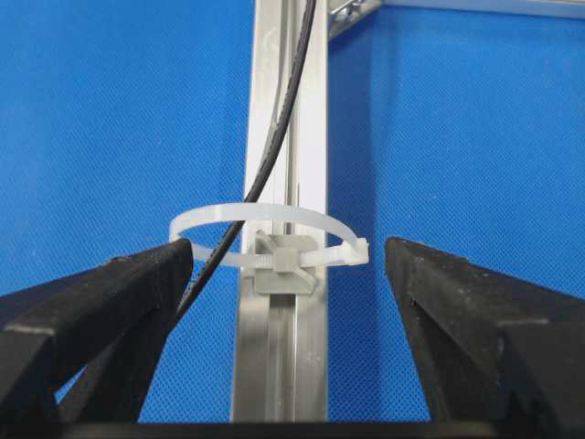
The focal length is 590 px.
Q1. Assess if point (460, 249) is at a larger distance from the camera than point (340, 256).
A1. Yes

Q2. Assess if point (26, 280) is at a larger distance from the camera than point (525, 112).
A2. No

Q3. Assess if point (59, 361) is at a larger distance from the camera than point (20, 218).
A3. No

